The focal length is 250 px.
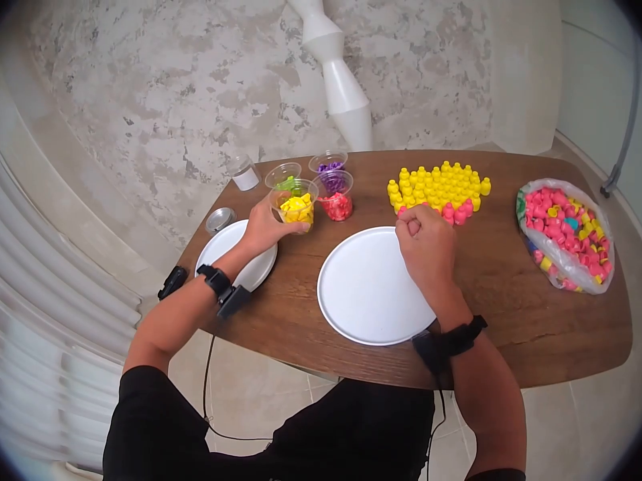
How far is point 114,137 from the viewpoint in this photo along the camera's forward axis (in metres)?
0.98

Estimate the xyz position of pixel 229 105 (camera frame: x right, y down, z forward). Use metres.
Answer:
(-0.487, -0.725, 1.116)

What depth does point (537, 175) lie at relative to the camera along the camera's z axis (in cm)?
47.6

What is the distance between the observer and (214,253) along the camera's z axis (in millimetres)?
591

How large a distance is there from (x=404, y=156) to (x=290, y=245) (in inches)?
15.35

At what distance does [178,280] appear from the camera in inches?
23.12

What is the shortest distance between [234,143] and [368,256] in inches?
46.38

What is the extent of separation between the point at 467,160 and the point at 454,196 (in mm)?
161

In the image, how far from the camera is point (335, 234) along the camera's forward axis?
55.1cm

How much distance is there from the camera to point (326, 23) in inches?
28.22

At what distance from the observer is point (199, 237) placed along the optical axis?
0.68 meters

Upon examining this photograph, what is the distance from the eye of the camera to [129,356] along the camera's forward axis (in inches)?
9.68

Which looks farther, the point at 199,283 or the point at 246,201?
the point at 246,201

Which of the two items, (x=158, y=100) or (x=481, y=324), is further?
(x=158, y=100)

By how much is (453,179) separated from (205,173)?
1382mm

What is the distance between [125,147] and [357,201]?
1435 mm

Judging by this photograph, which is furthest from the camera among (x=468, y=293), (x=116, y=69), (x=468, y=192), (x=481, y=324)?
(x=116, y=69)

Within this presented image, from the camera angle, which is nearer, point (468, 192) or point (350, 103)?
point (468, 192)

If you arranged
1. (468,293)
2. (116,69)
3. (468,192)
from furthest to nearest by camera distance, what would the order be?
(116,69), (468,192), (468,293)

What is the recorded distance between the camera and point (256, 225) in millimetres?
438

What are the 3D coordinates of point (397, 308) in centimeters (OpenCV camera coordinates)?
(12.5, 11.2, 38.3)

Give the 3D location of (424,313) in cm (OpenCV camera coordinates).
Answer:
(16.7, 11.9, 36.2)

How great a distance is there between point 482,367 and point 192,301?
43.1 centimetres
